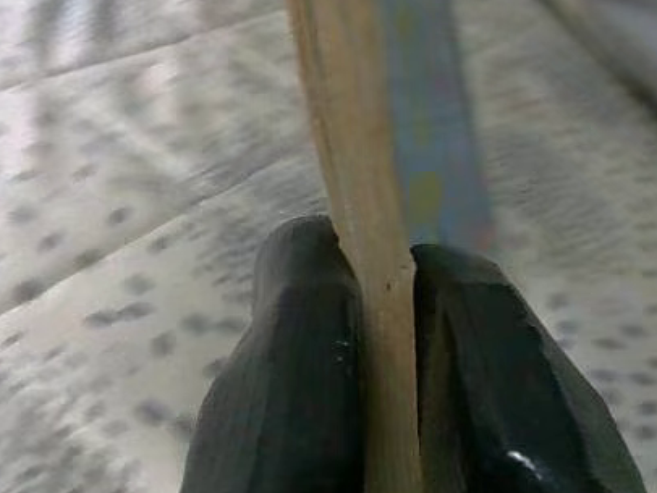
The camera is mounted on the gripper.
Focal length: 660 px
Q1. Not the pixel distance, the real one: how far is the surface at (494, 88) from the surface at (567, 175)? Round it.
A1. 3 inches.

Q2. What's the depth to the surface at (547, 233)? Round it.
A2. 11 inches.

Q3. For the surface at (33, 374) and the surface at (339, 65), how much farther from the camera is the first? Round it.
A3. 4 inches.

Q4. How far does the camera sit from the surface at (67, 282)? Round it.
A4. 8 inches.

